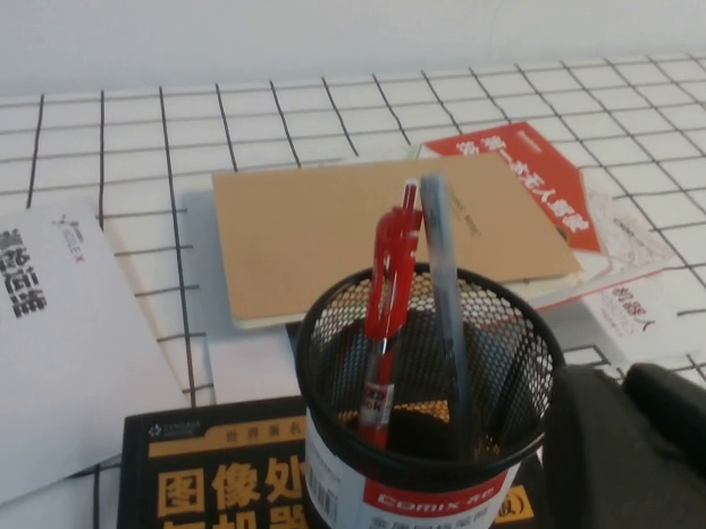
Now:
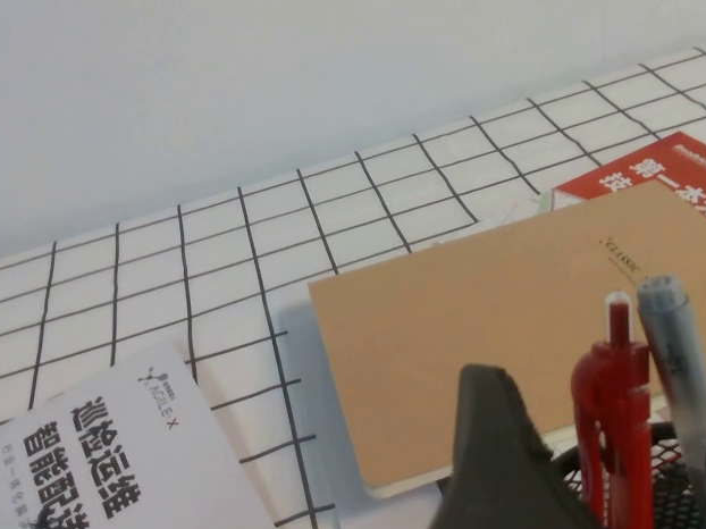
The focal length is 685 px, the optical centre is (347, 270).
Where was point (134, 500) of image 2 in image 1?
[40, 307]
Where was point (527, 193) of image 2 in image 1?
[401, 143]
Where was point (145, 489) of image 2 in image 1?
[51, 301]
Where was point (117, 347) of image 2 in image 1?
[33, 195]
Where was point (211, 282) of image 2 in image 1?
[125, 159]
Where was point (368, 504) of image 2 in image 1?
[231, 336]
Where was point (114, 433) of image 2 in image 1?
[27, 257]
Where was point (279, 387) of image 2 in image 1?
[174, 249]
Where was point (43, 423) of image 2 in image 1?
out of view
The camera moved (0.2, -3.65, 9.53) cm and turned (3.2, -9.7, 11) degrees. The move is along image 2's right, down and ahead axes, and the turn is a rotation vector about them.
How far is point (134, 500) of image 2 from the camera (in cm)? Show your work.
Match in image 1: (40, 307)
Lens distortion: small
Without the rotation = (40, 307) rotated by (-3.2, 9.7, -11) degrees = (184, 387)
Parallax in y = 387 − 500 = -113 px
Pixels from centre = 387 − 270 = 117 px
Depth = (focal length × move down − pixels from centre × move ahead) ÷ parallax = (685 × (-3.65) − 117 × 9.53) ÷ (-113) = (-2500.25 − 1115.01) ÷ (-113) = -3615.26 ÷ (-113) = 32.0 cm
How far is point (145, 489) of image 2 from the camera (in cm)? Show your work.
Match in image 1: (51, 301)
Lens distortion: small
Without the rotation = (51, 301) rotated by (-3.2, 9.7, -11) degrees = (193, 379)
Parallax in y = 379 − 489 = -110 px
Pixels from centre = 379 − 270 = 109 px
Depth = (focal length × move down − pixels from centre × move ahead) ÷ parallax = (685 × (-3.65) − 109 × 9.53) ÷ (-110) = (-2500.25 − 1038.77) ÷ (-110) = -3539.02 ÷ (-110) = 32.2 cm
